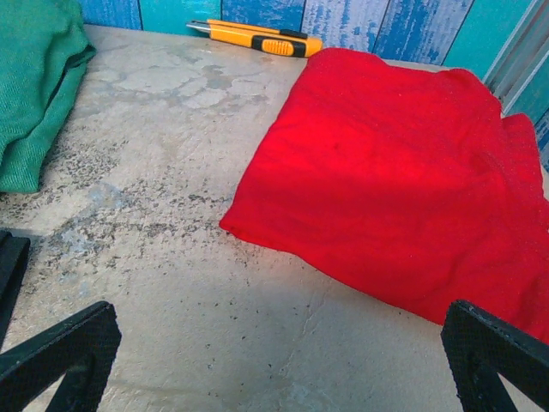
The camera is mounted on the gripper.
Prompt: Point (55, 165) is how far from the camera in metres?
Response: 0.237 metres

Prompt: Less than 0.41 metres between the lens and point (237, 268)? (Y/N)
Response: Y

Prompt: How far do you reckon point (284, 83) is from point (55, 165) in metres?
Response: 0.221 metres

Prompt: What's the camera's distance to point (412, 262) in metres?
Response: 0.205 metres

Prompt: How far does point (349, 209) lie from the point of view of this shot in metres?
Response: 0.227 metres

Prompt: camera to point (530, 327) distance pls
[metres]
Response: 0.177 metres

